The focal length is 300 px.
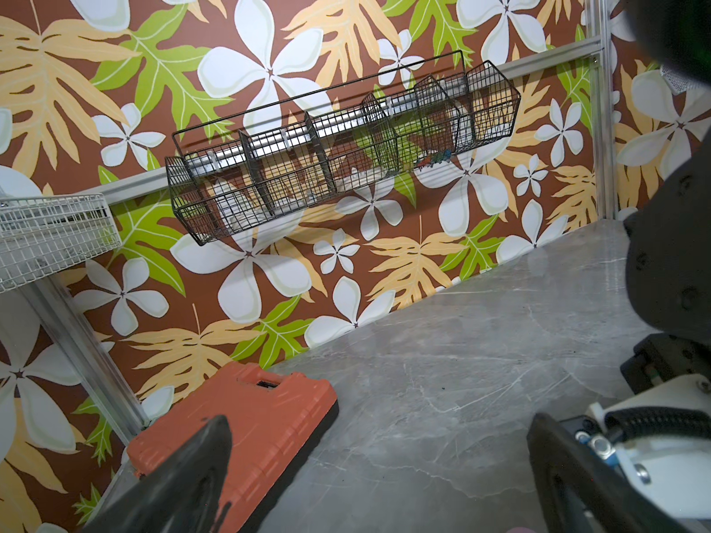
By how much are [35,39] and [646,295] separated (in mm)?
768

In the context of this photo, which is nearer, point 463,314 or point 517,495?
point 517,495

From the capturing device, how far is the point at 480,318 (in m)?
0.537

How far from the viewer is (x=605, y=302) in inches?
17.99

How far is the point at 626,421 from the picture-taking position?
0.408 ft

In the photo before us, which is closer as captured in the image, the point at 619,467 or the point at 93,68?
the point at 619,467

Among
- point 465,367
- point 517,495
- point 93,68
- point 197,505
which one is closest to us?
point 197,505

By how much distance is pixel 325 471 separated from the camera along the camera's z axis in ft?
1.224

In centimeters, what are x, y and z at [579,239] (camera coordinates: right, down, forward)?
(53.6, -6.0, 67.1)

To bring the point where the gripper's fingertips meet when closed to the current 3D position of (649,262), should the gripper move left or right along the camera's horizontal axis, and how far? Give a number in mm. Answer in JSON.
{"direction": "right", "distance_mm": 105}

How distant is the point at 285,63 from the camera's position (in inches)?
21.70

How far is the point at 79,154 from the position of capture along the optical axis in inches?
20.82

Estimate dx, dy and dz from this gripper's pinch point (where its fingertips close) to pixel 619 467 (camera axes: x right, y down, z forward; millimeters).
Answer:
(107, 31, 27)

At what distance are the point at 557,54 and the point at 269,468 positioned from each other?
2.905 ft

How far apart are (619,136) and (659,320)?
33.71 inches

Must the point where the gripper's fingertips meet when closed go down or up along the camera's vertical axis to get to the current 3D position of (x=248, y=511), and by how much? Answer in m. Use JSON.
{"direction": "down", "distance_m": 0.188}

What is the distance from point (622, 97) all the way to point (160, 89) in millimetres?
958

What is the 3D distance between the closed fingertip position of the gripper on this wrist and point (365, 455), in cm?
32.5

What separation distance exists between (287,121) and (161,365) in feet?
1.704

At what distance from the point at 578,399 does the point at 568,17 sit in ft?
2.499

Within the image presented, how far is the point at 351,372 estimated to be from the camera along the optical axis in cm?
52.8

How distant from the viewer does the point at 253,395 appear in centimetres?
46.3

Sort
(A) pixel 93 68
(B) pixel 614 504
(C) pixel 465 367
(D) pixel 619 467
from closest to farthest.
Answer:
(B) pixel 614 504 < (D) pixel 619 467 < (C) pixel 465 367 < (A) pixel 93 68

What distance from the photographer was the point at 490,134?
618 millimetres

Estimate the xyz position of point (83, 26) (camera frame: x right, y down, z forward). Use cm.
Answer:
(-41.3, -34.4, 48.8)

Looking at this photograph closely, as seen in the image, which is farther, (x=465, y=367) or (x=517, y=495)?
(x=465, y=367)

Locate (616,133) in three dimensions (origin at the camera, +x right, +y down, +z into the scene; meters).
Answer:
(0.644, -0.306, 0.682)
